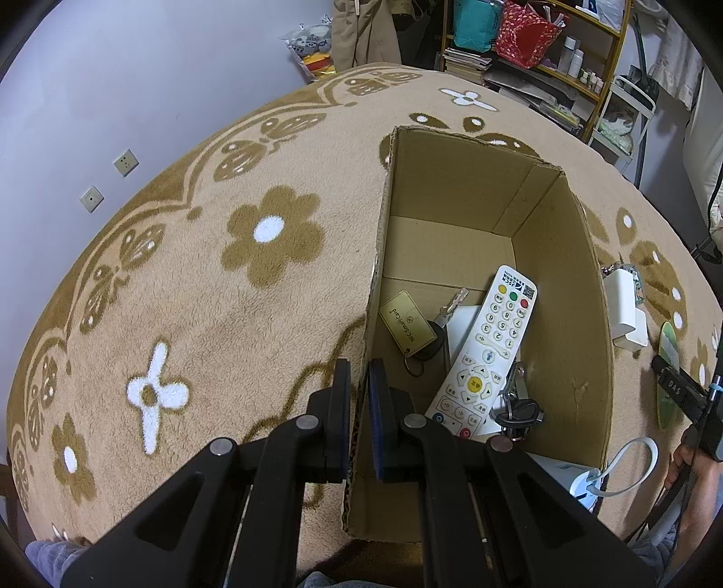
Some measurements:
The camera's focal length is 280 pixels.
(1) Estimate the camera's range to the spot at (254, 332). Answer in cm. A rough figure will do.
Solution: Around 23 cm.
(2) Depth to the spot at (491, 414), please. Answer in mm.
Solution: 178 mm.
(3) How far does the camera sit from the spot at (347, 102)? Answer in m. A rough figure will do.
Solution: 0.39 m from the camera.
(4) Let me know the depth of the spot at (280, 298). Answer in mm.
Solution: About 242 mm.
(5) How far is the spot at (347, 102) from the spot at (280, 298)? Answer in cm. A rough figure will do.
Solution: Approximately 37 cm.
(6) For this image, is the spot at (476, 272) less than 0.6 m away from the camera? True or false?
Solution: True.
